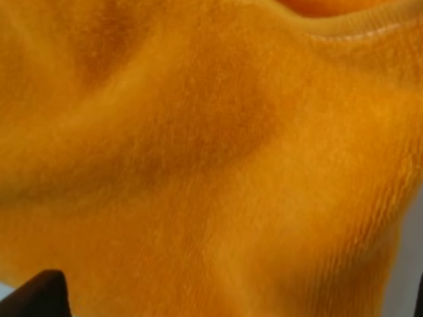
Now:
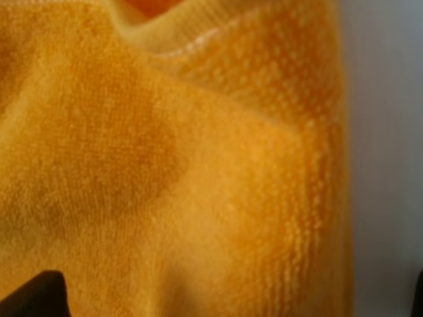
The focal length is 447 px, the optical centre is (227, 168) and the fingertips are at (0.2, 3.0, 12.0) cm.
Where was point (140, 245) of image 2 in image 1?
[221, 196]
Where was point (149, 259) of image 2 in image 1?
[229, 207]
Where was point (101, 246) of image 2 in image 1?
[183, 197]
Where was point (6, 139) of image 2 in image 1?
[119, 100]
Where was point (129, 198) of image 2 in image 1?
[220, 156]
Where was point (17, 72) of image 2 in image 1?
[129, 45]
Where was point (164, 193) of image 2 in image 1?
[253, 153]
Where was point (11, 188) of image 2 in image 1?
[122, 141]
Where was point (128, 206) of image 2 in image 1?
[217, 163]
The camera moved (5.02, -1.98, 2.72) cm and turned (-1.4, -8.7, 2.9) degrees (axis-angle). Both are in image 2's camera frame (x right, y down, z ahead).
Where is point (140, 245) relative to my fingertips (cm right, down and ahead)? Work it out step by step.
Match in image 1: (221, 196)
Lens distortion: small
With the camera's turn undone = (221, 196) rotated by (1.4, 8.7, -2.9) degrees = (290, 184)
Parallax in x = 290 - 140 = 150 px
Pixels from centre = 290 - 227 = 63 px
Depth = (focal length * move right - pixels from centre * move ahead) / parallax = (447 * 5.02 - 63 * 2.72) / 150 = (2243.94 - 171.36) / 150 = 2072.58 / 150 = 13.8 cm
Right of the camera = (x - centre x) * depth / focal length = (140 - 227) * 13.8 / 447 = -2.7 cm
Down from the camera = (y - centre y) * depth / focal length = (245 - 168) * 13.8 / 447 = 2.4 cm
From the fingertips = (right, down, depth) - fingertips = (-2.7, 2.4, 13.8) - (0.2, 3.0, 12.0) = (-2.9, -0.6, 1.8) cm
Between the fingers? no
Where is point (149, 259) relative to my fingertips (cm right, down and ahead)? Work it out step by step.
Match in image 1: (229, 207)
Lens distortion: small
With the camera's turn undone = (229, 207) rotated by (1.4, 8.7, -2.9) degrees = (299, 195)
Parallax in x = 299 - 149 = 150 px
Pixels from centre = 299 - 227 = 72 px
Depth = (focal length * move right - pixels from centre * move ahead) / parallax = (447 * 5.02 - 72 * 2.72) / 150 = (2243.94 - 195.84) / 150 = 2048.1 / 150 = 13.7 cm
Right of the camera = (x - centre x) * depth / focal length = (149 - 227) * 13.7 / 447 = -2.4 cm
Down from the camera = (y - centre y) * depth / focal length = (259 - 168) * 13.7 / 447 = 2.8 cm
From the fingertips = (right, down, depth) - fingertips = (-2.4, 2.8, 13.7) - (0.2, 3.0, 12.0) = (-2.6, -0.2, 1.7) cm
Between the fingers? no
